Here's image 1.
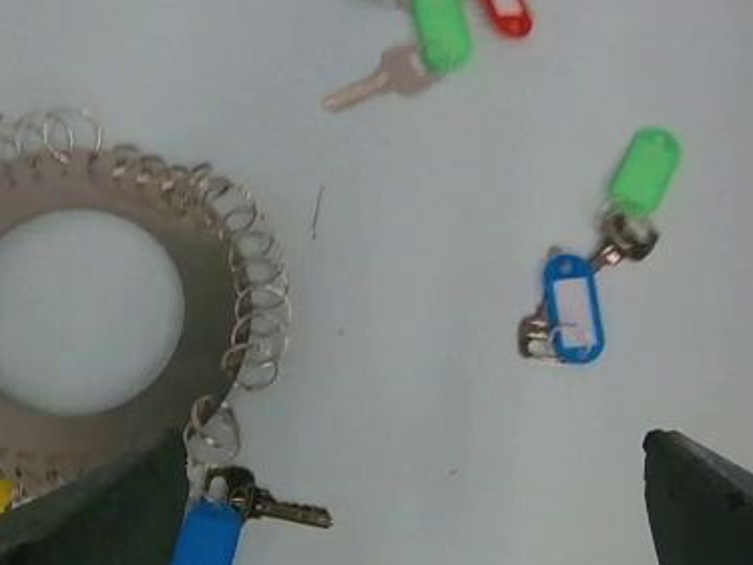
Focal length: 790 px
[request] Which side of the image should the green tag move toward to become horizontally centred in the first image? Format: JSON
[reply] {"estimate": "left"}
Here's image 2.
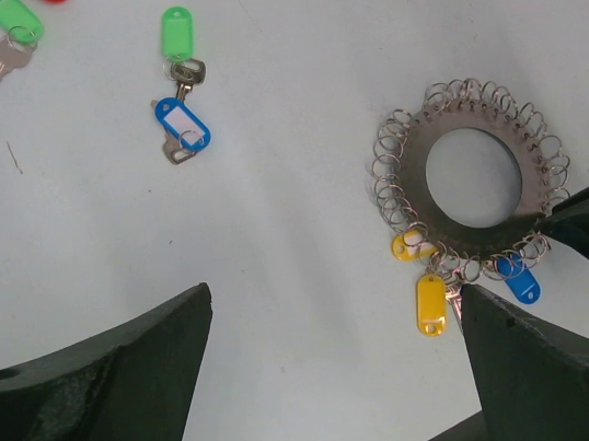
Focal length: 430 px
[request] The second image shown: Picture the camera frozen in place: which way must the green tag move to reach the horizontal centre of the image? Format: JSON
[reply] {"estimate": "right"}
